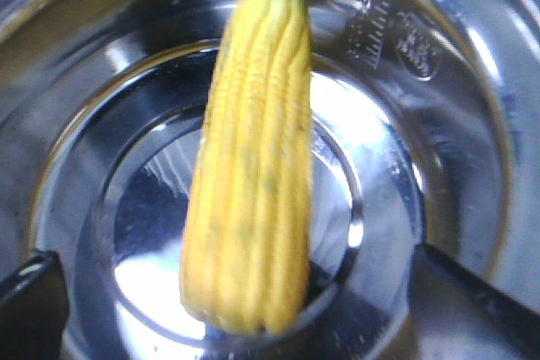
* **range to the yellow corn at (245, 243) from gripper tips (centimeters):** 2
